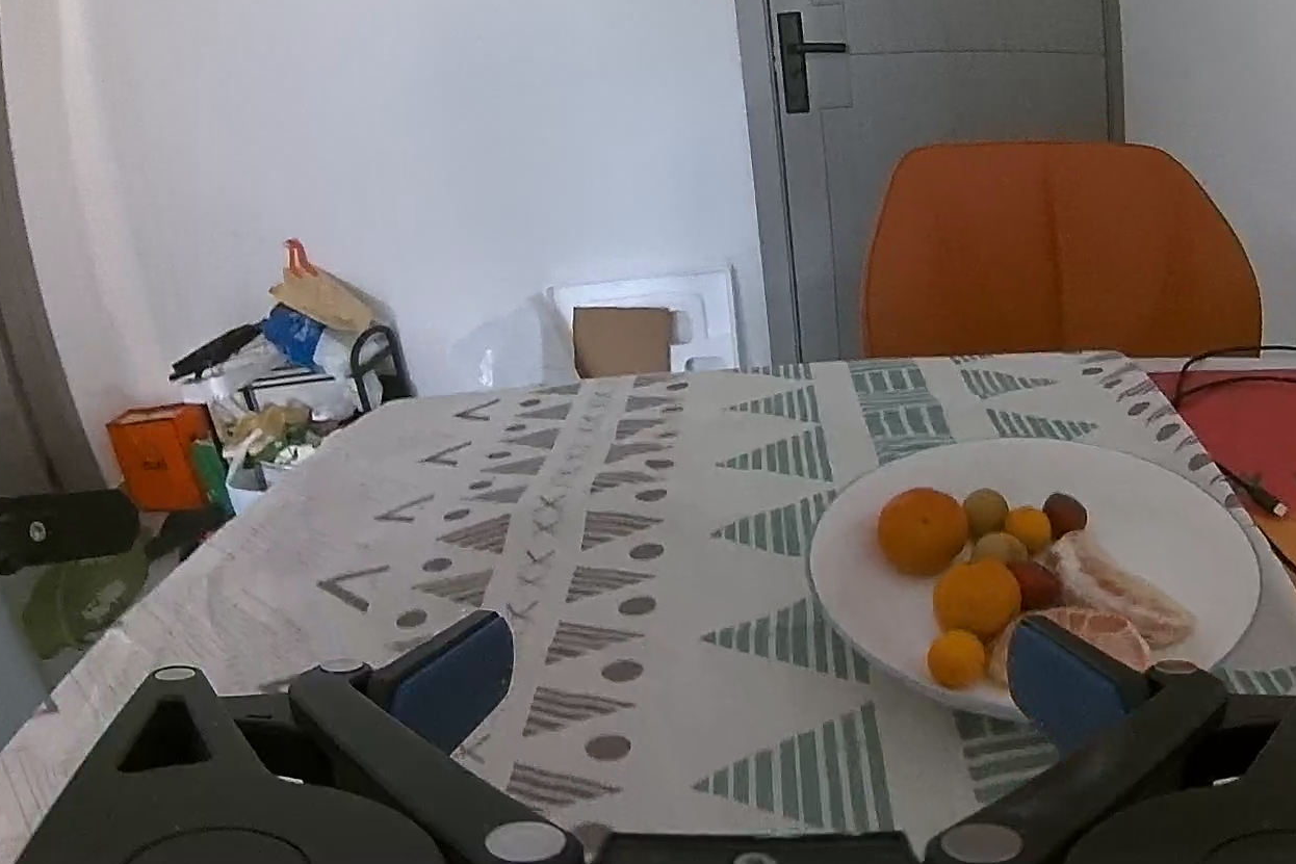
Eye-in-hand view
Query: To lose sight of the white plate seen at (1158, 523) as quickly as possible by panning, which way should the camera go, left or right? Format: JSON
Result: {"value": "left"}
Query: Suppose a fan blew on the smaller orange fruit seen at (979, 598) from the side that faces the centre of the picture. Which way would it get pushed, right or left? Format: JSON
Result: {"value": "right"}
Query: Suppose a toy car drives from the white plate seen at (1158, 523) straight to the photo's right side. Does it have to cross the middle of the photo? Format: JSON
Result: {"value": "no"}
